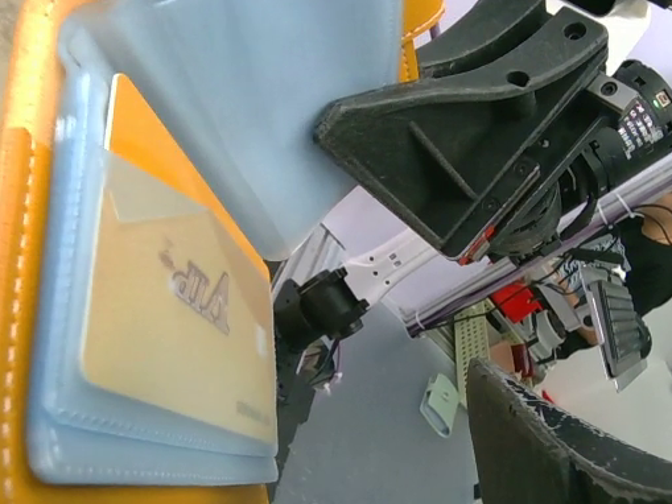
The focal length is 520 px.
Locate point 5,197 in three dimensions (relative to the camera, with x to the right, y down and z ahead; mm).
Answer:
(-43, -7, 70)

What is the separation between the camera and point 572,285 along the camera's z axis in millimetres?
911

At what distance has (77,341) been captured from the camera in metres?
0.066

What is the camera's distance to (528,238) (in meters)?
0.286

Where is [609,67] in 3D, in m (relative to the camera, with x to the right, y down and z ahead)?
(0.124, -0.084, 0.228)

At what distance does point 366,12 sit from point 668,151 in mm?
219

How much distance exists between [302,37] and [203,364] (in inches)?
2.90

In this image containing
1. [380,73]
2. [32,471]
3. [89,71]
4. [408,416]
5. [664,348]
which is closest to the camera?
[32,471]

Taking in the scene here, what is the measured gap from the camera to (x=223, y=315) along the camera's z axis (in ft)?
0.376

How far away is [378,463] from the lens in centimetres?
73.2

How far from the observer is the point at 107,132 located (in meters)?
0.084

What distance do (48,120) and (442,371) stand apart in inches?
40.35

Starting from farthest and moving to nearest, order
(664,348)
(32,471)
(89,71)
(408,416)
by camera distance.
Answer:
1. (664,348)
2. (408,416)
3. (89,71)
4. (32,471)

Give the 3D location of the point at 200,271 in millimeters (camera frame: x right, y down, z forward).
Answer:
(-27, 4, 107)

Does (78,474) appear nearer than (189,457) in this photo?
Yes

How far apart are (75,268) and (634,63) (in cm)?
27.8

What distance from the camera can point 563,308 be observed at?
94.5 centimetres

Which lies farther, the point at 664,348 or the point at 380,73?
the point at 664,348

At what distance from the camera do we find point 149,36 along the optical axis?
0.094 m

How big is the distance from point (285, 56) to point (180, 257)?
0.169 feet

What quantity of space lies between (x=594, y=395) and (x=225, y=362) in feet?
11.350

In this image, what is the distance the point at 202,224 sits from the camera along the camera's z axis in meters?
0.114

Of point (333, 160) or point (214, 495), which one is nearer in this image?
point (214, 495)
